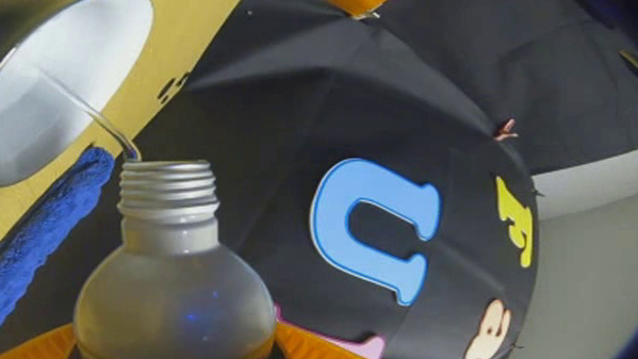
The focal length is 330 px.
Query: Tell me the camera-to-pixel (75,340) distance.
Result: 8 cm
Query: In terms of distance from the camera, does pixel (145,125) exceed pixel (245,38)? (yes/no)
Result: no
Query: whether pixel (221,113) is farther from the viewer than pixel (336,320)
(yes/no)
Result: yes
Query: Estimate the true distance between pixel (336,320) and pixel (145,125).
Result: 51 cm
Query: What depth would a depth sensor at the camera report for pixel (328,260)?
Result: 54 cm
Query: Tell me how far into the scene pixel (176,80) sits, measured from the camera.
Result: 50 cm
